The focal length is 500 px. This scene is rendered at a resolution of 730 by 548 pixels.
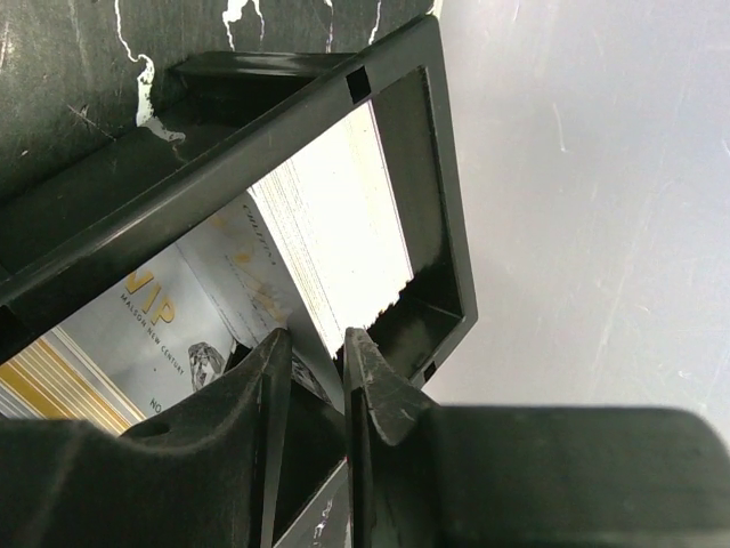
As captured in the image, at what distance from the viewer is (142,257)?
0.091 metres

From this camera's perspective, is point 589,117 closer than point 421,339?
No

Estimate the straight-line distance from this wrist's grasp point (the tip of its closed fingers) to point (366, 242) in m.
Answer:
0.042

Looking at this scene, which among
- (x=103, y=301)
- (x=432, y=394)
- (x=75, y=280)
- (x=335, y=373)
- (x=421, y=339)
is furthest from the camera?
(x=432, y=394)

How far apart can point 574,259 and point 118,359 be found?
217 millimetres

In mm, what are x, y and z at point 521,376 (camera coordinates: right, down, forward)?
(90, 59, 287)

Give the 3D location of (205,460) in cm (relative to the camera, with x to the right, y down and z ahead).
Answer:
(-2.0, 2.3, 6.1)

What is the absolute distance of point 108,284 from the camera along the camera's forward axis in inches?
3.47

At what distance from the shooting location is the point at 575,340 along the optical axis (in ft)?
0.861

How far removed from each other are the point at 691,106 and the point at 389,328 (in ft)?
0.528

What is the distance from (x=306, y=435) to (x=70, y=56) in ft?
0.460

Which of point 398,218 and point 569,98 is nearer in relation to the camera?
point 398,218

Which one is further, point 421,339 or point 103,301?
point 421,339

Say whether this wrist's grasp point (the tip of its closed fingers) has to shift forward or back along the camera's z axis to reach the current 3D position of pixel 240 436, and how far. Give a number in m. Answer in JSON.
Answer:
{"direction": "back", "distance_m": 0.067}

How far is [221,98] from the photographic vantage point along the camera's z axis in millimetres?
154

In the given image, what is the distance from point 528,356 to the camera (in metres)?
0.283

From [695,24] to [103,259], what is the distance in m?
0.247

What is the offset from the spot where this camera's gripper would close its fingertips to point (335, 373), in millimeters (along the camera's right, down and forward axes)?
(5, 15, 23)

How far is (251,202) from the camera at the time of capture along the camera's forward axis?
0.126 meters

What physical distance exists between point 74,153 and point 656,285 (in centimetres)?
24.3

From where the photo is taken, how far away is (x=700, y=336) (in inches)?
8.79

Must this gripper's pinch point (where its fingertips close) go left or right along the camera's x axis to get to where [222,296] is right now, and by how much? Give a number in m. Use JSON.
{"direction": "left", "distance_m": 0.034}

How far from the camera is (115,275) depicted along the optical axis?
0.088 m

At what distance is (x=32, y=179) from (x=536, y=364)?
25.1cm

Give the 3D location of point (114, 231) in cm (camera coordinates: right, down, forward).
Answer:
(-4.5, -0.8, 8.6)

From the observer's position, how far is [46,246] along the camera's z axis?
0.372 feet

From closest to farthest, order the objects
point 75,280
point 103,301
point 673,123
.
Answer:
point 75,280, point 103,301, point 673,123
